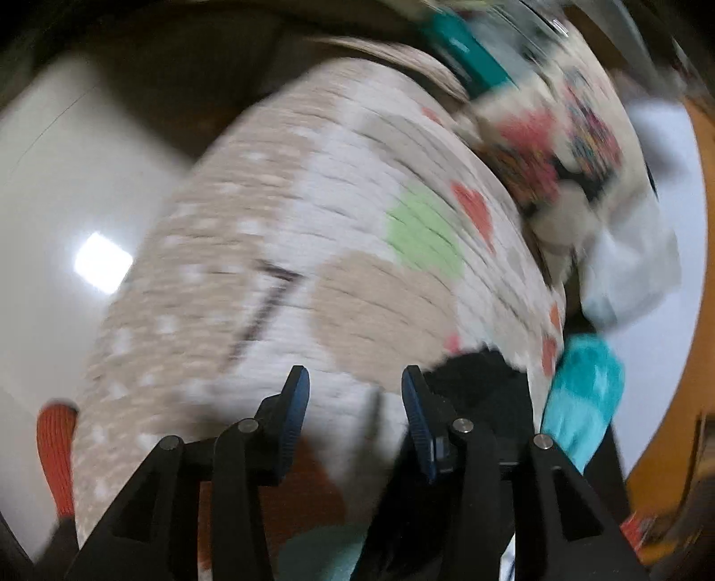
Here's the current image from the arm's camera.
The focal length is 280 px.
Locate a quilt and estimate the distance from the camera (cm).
(277, 250), 14.1 cm
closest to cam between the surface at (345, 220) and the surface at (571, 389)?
the surface at (345, 220)
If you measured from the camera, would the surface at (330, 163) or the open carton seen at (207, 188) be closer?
This image doesn't seem to have an open carton in it.
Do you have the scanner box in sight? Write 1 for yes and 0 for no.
0
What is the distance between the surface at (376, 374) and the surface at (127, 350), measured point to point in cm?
14.3 cm
